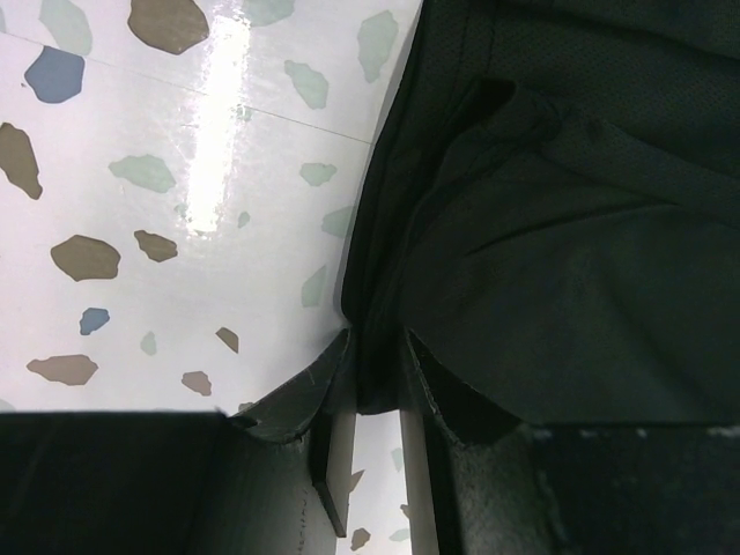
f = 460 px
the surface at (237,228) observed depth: 134 mm
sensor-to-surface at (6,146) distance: 120 mm
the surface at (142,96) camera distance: 119 mm
